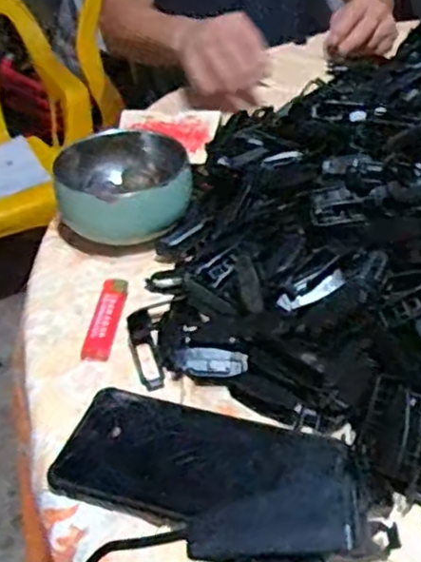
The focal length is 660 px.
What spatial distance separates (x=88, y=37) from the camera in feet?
4.666

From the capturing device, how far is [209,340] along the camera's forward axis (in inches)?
18.32

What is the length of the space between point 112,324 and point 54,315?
0.053 m

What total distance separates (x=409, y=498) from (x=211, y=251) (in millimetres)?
230

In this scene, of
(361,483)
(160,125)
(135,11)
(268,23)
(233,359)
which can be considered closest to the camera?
(361,483)

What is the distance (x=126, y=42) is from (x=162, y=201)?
61.8cm

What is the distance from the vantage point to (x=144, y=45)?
108.9cm

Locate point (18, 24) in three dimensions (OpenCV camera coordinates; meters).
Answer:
(-0.484, -0.647, 1.607)

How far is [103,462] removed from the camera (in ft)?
1.345

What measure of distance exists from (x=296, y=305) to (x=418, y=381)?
0.306ft

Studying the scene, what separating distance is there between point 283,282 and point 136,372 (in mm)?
122

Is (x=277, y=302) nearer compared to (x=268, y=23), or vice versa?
(x=277, y=302)

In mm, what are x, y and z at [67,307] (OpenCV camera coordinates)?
(-113, 21, 527)

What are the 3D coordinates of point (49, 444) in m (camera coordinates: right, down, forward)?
(-0.102, 0.103, 0.430)

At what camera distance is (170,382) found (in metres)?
0.463

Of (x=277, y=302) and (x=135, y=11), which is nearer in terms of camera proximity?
(x=277, y=302)

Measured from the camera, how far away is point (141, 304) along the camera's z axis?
1.692 ft

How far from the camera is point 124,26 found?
1.048 m

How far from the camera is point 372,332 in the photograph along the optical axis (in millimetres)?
436

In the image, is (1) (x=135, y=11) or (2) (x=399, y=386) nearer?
(2) (x=399, y=386)

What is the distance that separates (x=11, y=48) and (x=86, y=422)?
174.8 cm

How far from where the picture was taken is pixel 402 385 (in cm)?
40.9

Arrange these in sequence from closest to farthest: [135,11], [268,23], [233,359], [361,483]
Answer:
[361,483], [233,359], [135,11], [268,23]
